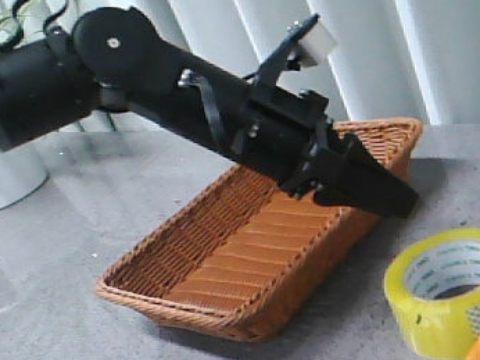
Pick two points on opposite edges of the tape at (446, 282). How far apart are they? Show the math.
True size ≈ 11.5 cm
Edges: (409, 343), (476, 228)
Size in the image = √((476 - 409)² + (343 - 228)²) = 133 px
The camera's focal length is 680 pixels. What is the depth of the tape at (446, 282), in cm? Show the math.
Depth = focal length × true size / size in the image = 680 × 11.5 / 133 = 58.8 cm
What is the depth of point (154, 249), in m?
0.761
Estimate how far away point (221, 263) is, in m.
0.776
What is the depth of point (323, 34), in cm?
49.0
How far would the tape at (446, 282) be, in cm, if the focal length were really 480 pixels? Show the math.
Depth = focal length × true size / size in the image = 480 × 11.5 / 133 = 41.5 cm
